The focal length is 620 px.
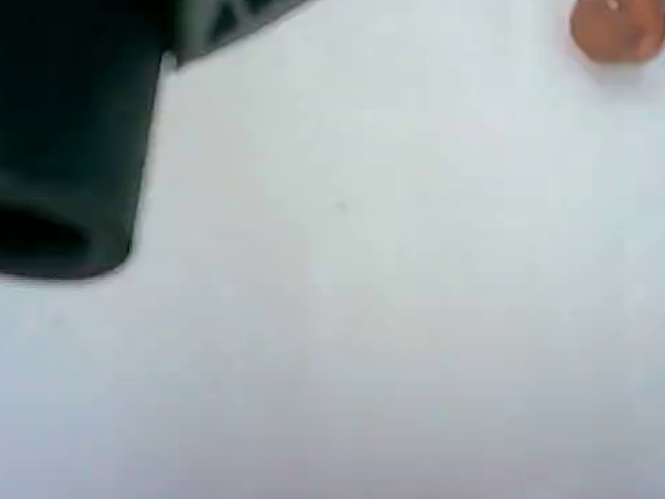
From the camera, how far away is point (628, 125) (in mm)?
203

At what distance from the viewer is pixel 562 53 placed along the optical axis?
0.20 meters

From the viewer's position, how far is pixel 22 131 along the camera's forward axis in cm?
6.3

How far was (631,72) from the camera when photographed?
20.1cm

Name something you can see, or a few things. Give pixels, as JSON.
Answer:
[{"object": "sleeve", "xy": [38, 146]}]
